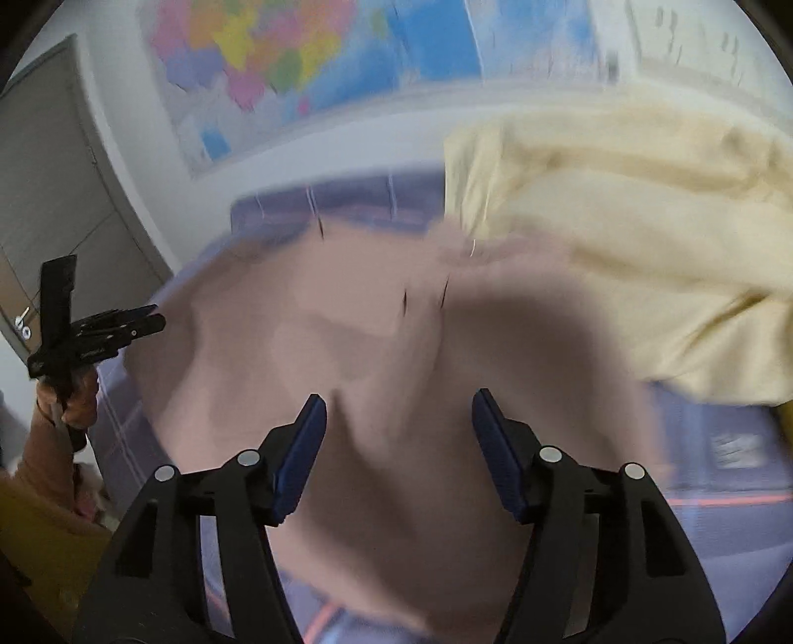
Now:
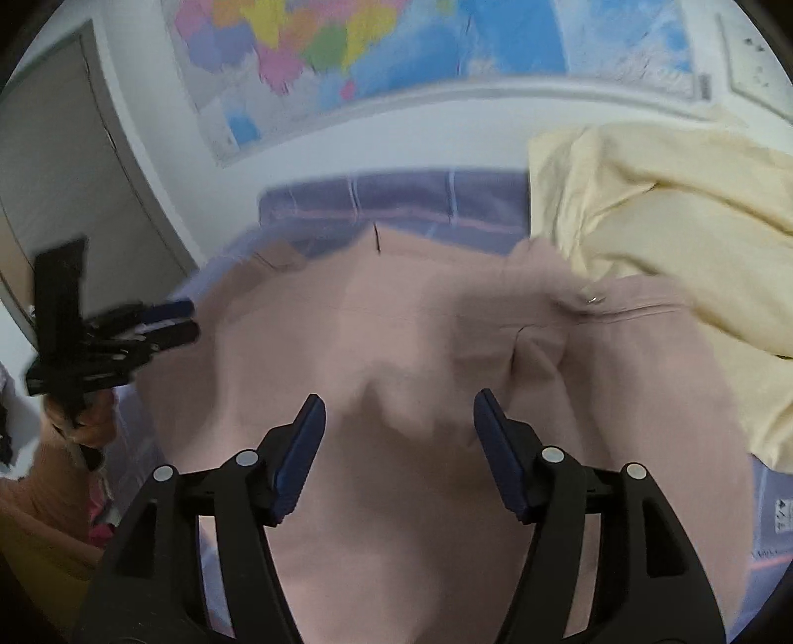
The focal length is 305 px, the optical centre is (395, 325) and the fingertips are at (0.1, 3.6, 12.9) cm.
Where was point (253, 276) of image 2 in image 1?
[223, 269]
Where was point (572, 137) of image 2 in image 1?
[478, 129]
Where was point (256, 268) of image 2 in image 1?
[226, 261]
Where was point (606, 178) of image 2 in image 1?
[509, 161]
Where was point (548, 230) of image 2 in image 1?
[458, 213]
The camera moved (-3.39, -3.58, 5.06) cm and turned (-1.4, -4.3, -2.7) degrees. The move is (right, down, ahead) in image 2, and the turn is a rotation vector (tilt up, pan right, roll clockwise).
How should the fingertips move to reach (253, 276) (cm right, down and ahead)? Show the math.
In image 1: (223, 269)
Lens distortion: too large to triangulate
Estimated depth ~ 26.5 cm
Right of the camera ~ -13.6 cm
Down from the camera ~ -4.6 cm
Offset = (right, down, depth) - fingertips = (-13.6, -4.6, 26.5) - (0.1, 3.6, 12.9) = (-13.7, -8.2, 13.6) cm
Is that point where the fingertips would close? no
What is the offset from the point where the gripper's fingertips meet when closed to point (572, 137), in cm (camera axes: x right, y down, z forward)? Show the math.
In image 1: (478, 129)
Lens distortion: too large to triangulate
Estimated depth ~ 18.1 cm
Right of the camera ~ 14.3 cm
Down from the camera ~ -15.2 cm
Offset = (right, down, depth) - fingertips = (14.3, -15.2, 18.1) - (0.1, 3.6, 12.9) = (14.2, -18.8, 5.2) cm
Is that point where the fingertips would close? no
